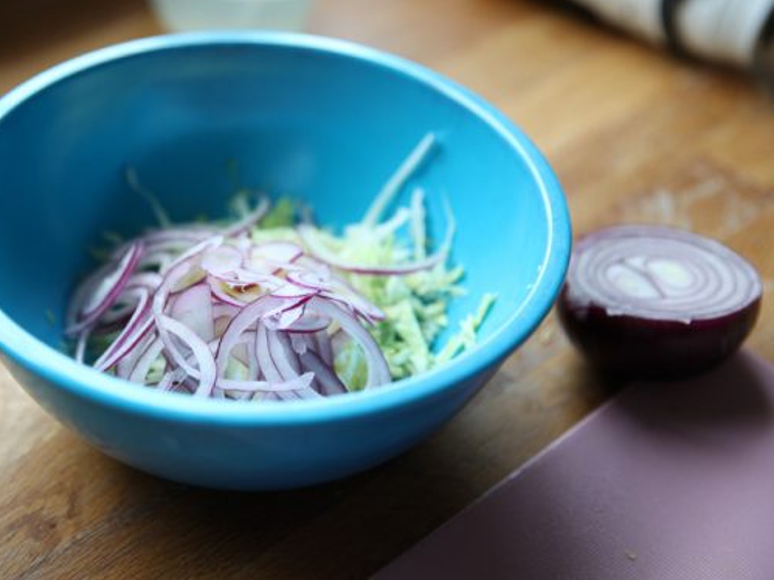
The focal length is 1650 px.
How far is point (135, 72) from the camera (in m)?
0.627
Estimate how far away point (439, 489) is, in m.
0.576
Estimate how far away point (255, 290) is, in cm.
57.4
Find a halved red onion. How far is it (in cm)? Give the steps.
Pixel: (656, 300)
Edges: (560, 295), (759, 306)
Size in pixels = √((759 - 560)² + (306 - 295)²) = 199 px
Real size ≈ 7.3 cm
Distance from the camera = focal length × real size / size in pixels = 1650 × 7.3 / 199 = 60.5 cm
